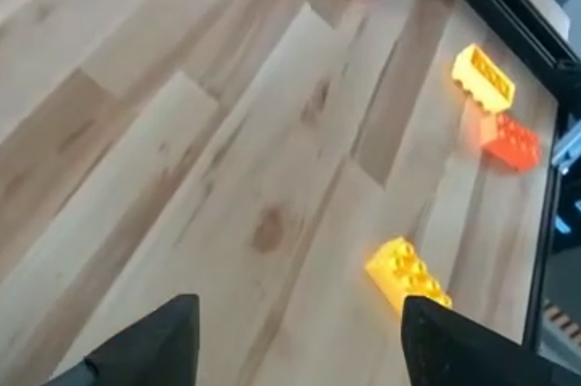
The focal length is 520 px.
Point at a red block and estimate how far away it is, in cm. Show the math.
Pixel: (507, 139)
Edge pixels: (500, 158), (521, 124)
Size in the image = sqrt((521 - 500)**2 + (158 - 124)**2) = 40 px
Real size ~ 4.0 cm
Distance = focal length * real size / size in the image = 520 * 4.0 / 40 = 52.0 cm
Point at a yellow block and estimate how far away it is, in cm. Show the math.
Pixel: (396, 269)
Edge pixels: (387, 297), (425, 270)
Size in the image = sqrt((425 - 387)**2 + (297 - 270)**2) = 47 px
Real size ~ 3.2 cm
Distance = focal length * real size / size in the image = 520 * 3.2 / 47 = 35.4 cm
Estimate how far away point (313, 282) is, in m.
0.34
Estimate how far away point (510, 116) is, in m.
0.54
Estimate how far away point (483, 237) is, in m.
0.45
